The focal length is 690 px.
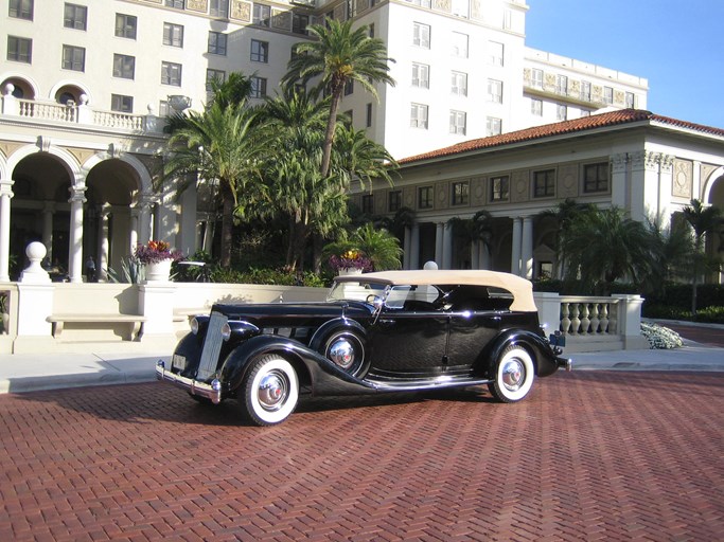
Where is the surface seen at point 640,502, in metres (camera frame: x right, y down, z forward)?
(2.15, 1.79, 5.32)

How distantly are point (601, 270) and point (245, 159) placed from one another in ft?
49.5

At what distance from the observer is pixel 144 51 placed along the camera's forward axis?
46.9 m

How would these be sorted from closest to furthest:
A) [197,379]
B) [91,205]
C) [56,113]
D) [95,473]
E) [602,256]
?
1. [95,473]
2. [197,379]
3. [602,256]
4. [56,113]
5. [91,205]

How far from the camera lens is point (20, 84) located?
1727 inches

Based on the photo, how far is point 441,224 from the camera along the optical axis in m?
43.1

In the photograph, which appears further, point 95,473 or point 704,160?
point 704,160

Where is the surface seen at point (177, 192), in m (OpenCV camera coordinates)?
(-8.22, -3.52, 30.72)

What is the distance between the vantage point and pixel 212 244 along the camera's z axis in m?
42.6

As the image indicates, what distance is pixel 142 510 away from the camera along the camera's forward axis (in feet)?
15.5

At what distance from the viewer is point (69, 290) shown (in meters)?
13.1

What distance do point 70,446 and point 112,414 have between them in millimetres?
1495

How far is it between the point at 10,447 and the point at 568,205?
99.1ft

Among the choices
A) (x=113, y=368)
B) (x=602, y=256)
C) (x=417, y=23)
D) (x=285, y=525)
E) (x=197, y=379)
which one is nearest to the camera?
(x=285, y=525)

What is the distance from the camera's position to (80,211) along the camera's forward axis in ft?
101

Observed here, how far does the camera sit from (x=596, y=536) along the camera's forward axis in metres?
4.57

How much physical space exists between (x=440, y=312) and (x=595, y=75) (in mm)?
68662

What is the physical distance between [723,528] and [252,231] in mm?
30464

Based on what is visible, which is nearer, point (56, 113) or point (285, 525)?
point (285, 525)

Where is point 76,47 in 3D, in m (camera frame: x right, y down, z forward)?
(-18.57, -14.60, 44.88)

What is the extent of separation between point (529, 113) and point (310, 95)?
35.1 m

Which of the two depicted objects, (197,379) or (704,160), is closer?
(197,379)

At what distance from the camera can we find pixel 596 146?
33.4 metres
